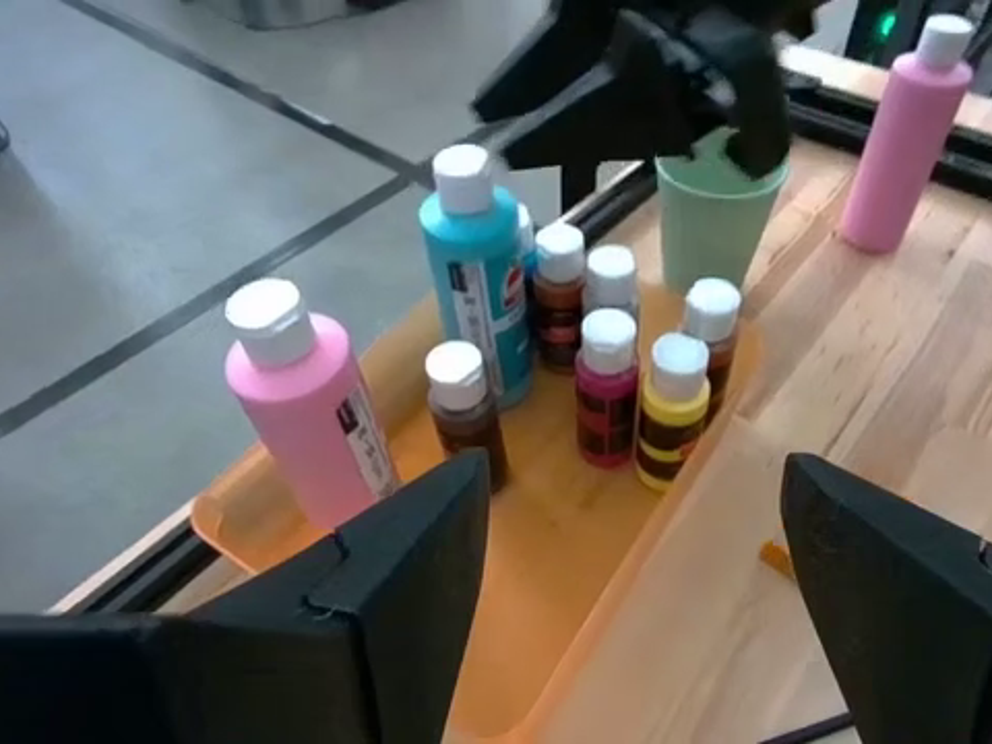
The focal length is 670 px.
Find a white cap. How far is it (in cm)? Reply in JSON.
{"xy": [269, 319], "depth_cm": 24.2}
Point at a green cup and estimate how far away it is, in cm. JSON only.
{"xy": [720, 203], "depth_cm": 39.5}
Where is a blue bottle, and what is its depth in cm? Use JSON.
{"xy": [472, 209], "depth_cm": 31.8}
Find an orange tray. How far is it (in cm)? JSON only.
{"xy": [577, 513], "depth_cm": 37.3}
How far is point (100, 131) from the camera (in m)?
2.327
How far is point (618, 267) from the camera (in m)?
0.355
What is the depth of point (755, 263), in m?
0.516
